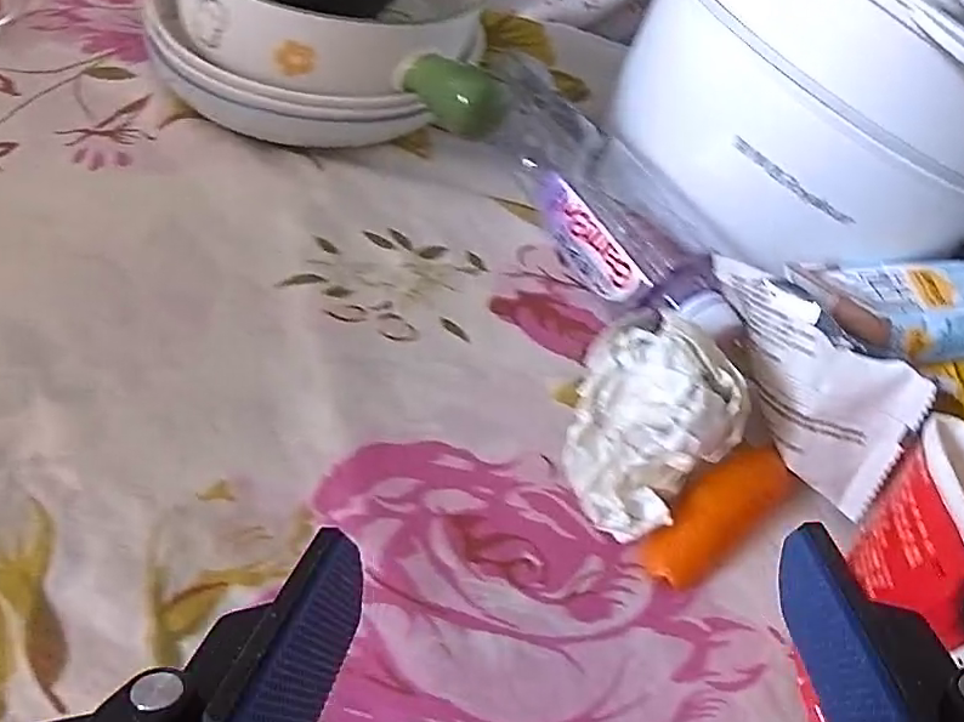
(1) If the orange wrapper located at (714, 522) is tapped gently on its right side as the camera sees it, so it shifts a bit, are the green pumpkin located at (319, 0) and the orange wrapper located at (714, 522) further apart or closer together afterwards?
Solution: closer together
(2) Poking the light blue snack packet located at (933, 310) so it moves away from the image's vertical centre line: left or right side?
Solution: left
(3) If the arm adds an item to the left end of the row formed by the orange wrapper located at (714, 522) and the green pumpkin located at (319, 0), which one does it go next to, the green pumpkin located at (319, 0) or the orange wrapper located at (714, 522)?
Solution: the green pumpkin
(4) Suppose I mirror this picture across its horizontal axis. Would the white electric pot located at (829, 85) then appear on the left or right?
Solution: right
(5) A horizontal line sweeps down the photo from the top edge. Which of the light blue snack packet located at (933, 310) or the green pumpkin located at (319, 0) does it touch first?
Solution: the green pumpkin
(6) If a marble started at the light blue snack packet located at (933, 310) and rolled straight toward the left edge of the photo, would it cross the photo's centre line?
Solution: yes
